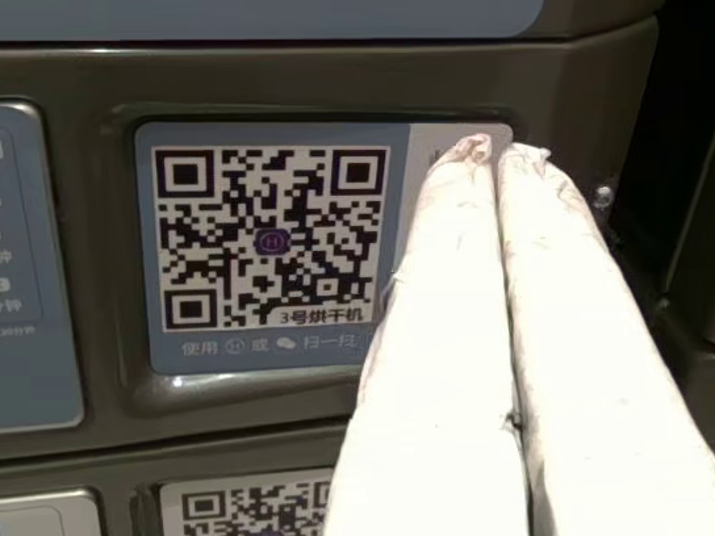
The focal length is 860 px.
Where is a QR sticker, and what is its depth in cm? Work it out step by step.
Pixel: (271, 210)
Edge pixels: (155, 239), (381, 239)
Size in the image = 381 - 155 = 226 px
True size ≈ 6.3 cm
Depth = focal length * true size / size in the image = 860 * 6.3 / 226 = 24.0 cm
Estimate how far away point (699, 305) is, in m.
0.340
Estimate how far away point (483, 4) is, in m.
0.215
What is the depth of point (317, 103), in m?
0.218
